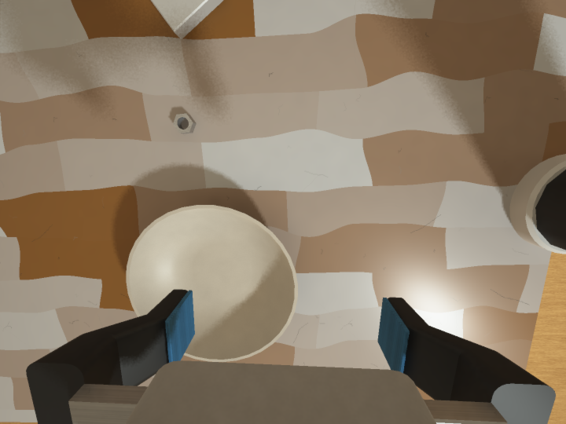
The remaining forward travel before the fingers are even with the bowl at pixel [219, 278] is 0.14 m.
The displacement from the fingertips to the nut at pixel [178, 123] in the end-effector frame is 0.10 m to the left, 0.10 m up and 0.14 m forward.
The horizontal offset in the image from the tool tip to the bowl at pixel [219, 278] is 0.07 m to the left.
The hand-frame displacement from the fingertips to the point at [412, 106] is 0.11 m to the right, 0.11 m up and 0.14 m forward.
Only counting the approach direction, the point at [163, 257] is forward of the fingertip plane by 0.13 m.
